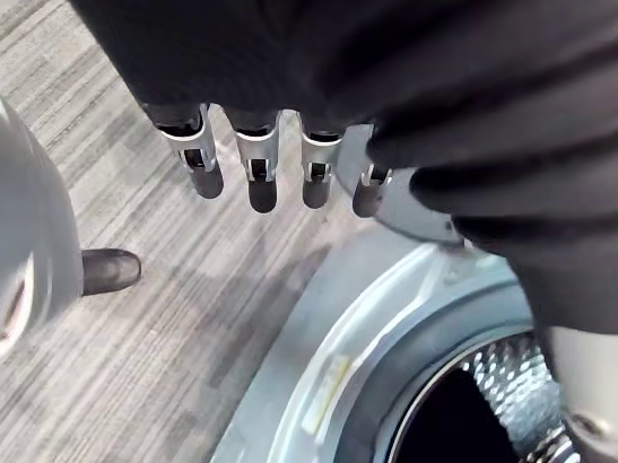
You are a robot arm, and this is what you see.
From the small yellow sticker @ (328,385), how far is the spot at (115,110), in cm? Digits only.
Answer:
51.7
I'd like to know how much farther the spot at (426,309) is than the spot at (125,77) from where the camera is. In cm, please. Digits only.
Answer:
22.7
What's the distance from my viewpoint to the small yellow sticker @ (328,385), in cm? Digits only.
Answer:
34.7
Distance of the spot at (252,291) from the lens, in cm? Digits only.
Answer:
59.5
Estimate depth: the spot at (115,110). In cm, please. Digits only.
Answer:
56.4
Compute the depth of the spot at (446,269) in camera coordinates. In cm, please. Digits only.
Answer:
33.2
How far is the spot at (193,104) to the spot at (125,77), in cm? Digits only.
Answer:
1.8
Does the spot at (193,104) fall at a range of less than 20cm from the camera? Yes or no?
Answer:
Yes
